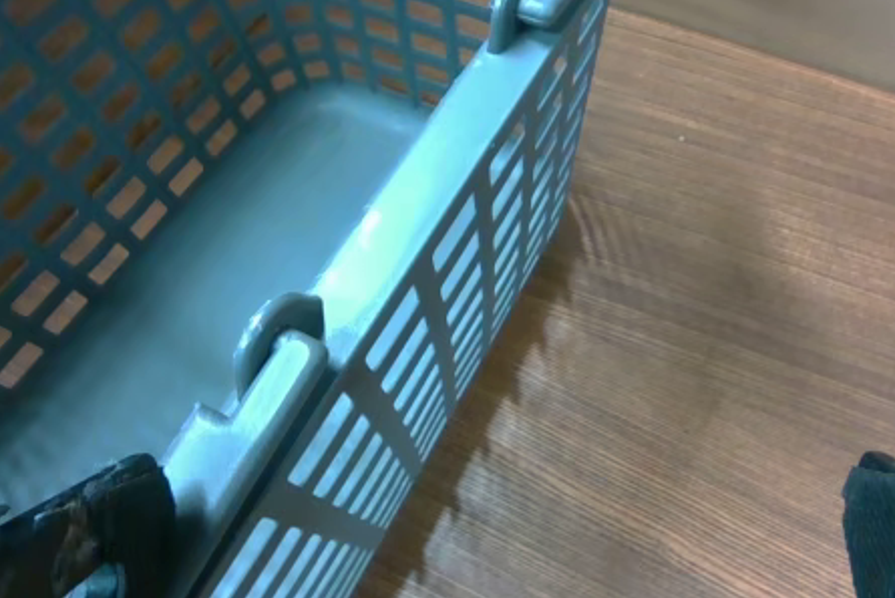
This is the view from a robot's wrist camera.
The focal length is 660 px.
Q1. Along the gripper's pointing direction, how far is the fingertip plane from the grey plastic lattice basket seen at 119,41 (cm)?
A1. 29.2 cm

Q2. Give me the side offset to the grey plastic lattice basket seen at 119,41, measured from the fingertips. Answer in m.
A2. 0.211 m to the left

